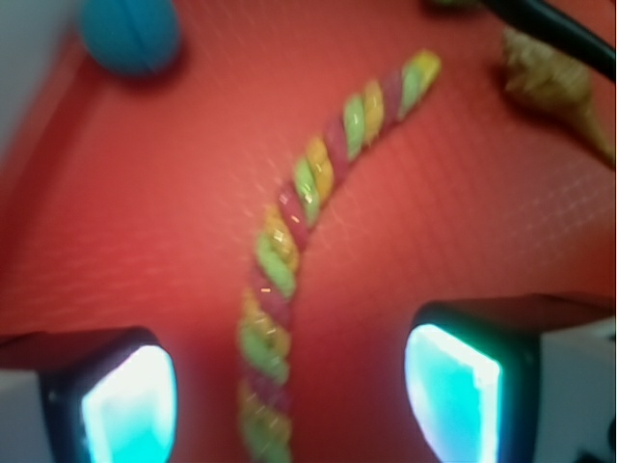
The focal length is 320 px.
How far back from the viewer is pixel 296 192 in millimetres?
121

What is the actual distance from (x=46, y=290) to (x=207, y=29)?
0.447 feet

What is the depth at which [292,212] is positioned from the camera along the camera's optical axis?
12.1 centimetres

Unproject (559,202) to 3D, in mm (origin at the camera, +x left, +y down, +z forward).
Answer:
(-118, -15, 132)

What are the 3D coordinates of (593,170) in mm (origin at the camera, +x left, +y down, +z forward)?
(-139, -31, 134)

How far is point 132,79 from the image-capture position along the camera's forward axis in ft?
0.453

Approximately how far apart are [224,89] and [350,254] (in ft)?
0.295

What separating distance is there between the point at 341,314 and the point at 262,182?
6.3 cm

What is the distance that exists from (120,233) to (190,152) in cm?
4.5

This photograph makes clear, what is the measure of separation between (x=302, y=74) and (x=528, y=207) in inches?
4.51

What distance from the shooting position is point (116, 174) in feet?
0.440

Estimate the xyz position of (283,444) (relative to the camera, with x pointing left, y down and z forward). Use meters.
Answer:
(0.004, 0.081, 0.121)

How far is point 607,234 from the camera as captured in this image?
0.131 metres

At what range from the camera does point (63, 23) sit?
0.421 feet

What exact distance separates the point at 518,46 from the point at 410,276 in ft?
0.336

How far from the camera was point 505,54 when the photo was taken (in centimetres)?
12.3

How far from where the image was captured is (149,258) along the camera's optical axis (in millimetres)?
131

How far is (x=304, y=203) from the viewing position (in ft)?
0.396
